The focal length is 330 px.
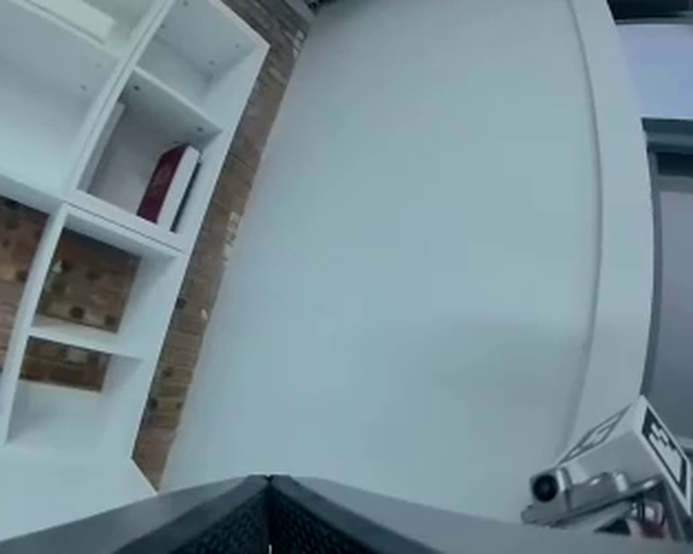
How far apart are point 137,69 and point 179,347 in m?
0.845

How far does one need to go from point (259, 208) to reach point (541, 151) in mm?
889

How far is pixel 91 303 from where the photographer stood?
0.761 metres

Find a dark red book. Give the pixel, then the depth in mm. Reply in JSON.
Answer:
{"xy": [175, 182], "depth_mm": 698}

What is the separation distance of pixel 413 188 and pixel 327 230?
271 mm

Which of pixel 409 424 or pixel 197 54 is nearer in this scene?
pixel 409 424

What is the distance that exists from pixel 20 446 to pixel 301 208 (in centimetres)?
100.0

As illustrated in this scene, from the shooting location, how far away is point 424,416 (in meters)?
0.700

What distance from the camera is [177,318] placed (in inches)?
39.74

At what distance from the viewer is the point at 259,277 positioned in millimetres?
1072

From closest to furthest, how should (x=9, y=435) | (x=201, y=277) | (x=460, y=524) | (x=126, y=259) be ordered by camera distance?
(x=460, y=524) → (x=9, y=435) → (x=126, y=259) → (x=201, y=277)

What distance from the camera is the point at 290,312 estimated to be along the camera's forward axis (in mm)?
965

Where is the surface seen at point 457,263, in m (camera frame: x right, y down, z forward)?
(0.258, -0.032, 0.788)

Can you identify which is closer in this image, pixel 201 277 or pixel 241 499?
pixel 241 499

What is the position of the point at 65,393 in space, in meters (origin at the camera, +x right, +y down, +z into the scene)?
(-0.719, 0.298, 0.631)

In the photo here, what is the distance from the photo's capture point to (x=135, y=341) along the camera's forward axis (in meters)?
0.689

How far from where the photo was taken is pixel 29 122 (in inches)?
21.50

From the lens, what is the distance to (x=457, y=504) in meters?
0.603
